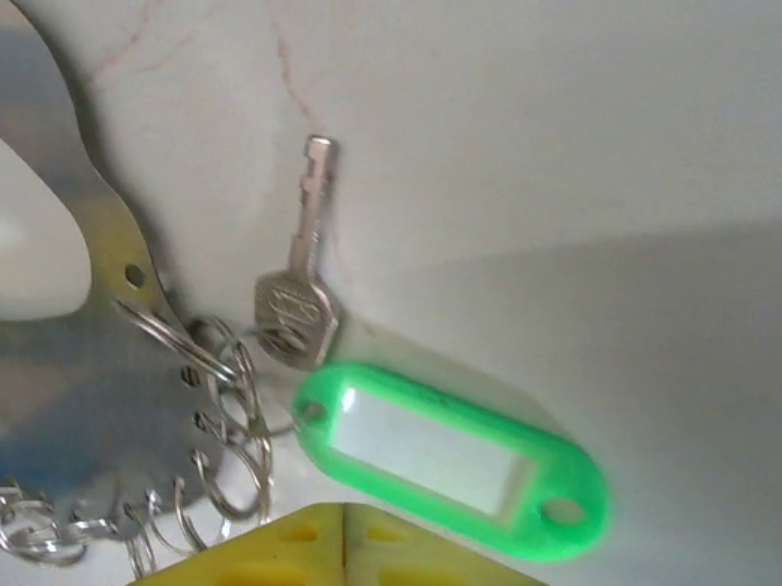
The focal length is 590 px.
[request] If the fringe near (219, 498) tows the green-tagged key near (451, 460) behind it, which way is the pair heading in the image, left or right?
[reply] Left.
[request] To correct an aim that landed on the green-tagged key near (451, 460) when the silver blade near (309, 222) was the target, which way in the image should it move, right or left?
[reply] Left.
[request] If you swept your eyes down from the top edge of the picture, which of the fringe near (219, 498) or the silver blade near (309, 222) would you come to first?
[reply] The silver blade.
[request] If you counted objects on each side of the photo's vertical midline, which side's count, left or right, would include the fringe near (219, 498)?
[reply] Left.
